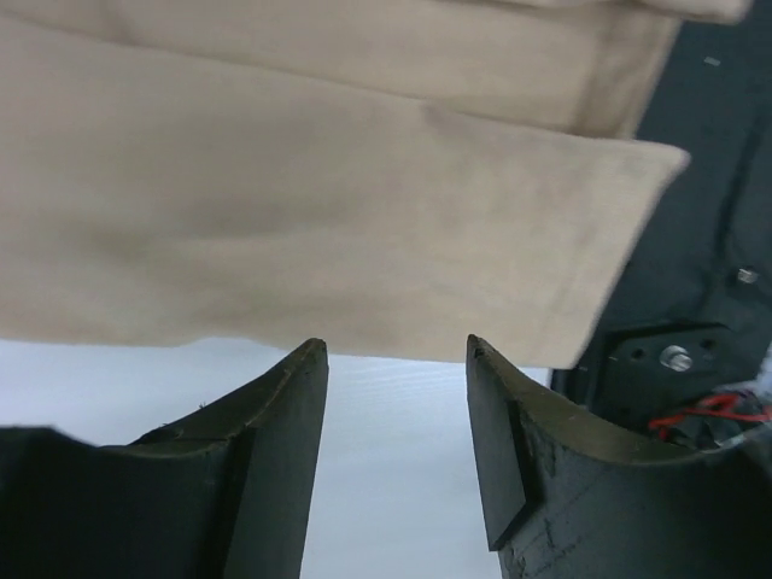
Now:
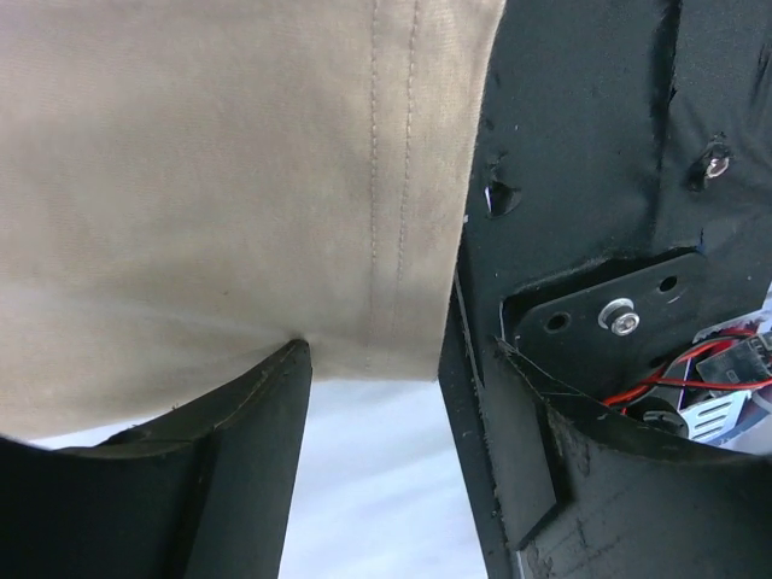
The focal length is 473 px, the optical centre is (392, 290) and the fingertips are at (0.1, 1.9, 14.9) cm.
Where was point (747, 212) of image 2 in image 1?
[757, 310]
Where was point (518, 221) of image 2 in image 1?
[627, 284]
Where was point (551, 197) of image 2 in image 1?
[650, 273]
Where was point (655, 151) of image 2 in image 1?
[713, 260]
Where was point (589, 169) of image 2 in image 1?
[675, 262]
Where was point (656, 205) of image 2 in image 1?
[708, 293]
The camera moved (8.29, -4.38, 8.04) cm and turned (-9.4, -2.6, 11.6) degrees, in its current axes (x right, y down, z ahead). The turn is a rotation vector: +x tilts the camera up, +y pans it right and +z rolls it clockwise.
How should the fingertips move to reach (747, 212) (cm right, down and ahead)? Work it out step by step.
Same point in image 1: (757, 310)
Lens distortion: small
Without the rotation = (757, 310) rotated by (9.4, 2.6, -11.6) degrees = (789, 151)
Shift in y = 151 − 212 = -61 px
Pixels from centre = 151 − 290 = -139 px
Depth = (focal length × move down − pixels from centre × move ahead) ÷ shift = (473 × (-4.38) − (-139) × 8.04) ÷ (-61) = (-2071.74 − (-1117.56)) ÷ (-61) = -954.18 ÷ (-61) = 15.6 cm
Right of the camera ≈ 11.9 cm
Down from the camera ≈ -2.6 cm
Offset = (right, down, depth) − fingertips = (11.9, -2.6, 15.6) − (0.1, 1.9, 14.9) = (11.8, -4.5, 0.7) cm
Is that point where the fingertips would close? no
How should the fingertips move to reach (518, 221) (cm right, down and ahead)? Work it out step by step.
Same point in image 1: (627, 284)
Lens distortion: small
Without the rotation = (627, 284) rotated by (9.4, 2.6, -11.6) degrees = (646, 153)
Shift in x = 646 − 518 = 128 px
Pixels from centre = 646 − 392 = 254 px
Depth = (focal length × move right − pixels from centre × move ahead) ÷ shift = (473 × 8.29 − 254 × 8.04) ÷ 128 = (3921.17 − 2042.16) ÷ 128 = 1879.01 ÷ 128 = 14.7 cm
Right of the camera = (x − centre x) × depth ÷ focal length = (518 − 392) × 14.7 ÷ 473 = 3.9 cm
Down from the camera = (y − centre y) × depth ÷ focal length = (221 − 290) × 14.7 ÷ 473 = -2.1 cm
Offset = (right, down, depth) − fingertips = (3.9, -2.1, 14.7) − (0.1, 1.9, 14.9) = (3.8, -4.0, -0.2) cm
Is that point where the fingertips would close? no
